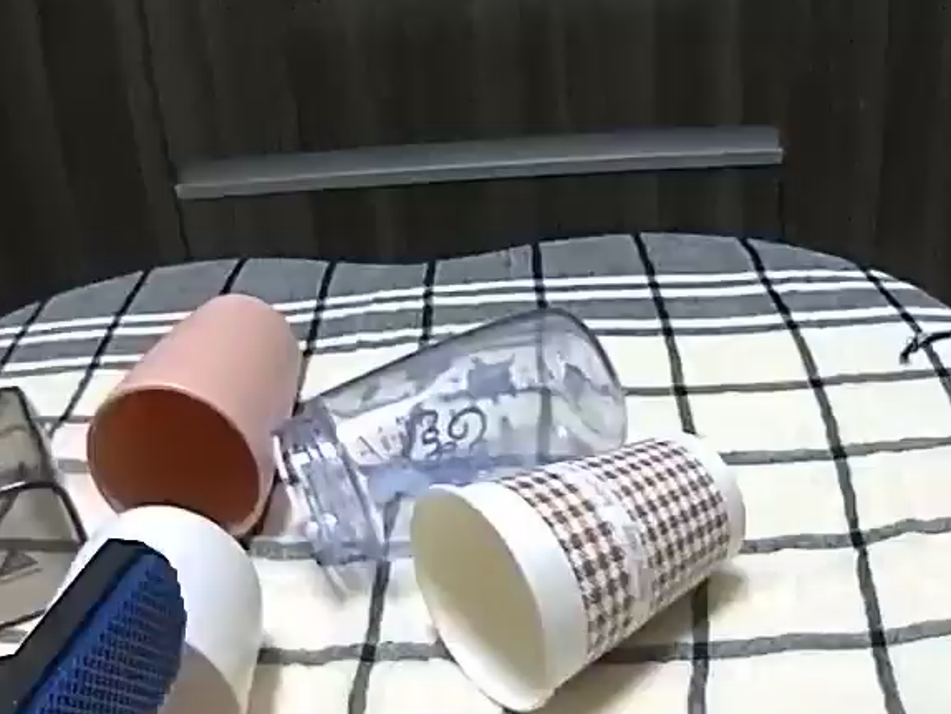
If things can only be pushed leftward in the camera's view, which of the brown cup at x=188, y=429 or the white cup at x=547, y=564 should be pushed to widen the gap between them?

the brown cup

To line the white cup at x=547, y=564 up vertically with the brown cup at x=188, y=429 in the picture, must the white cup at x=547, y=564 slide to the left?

yes

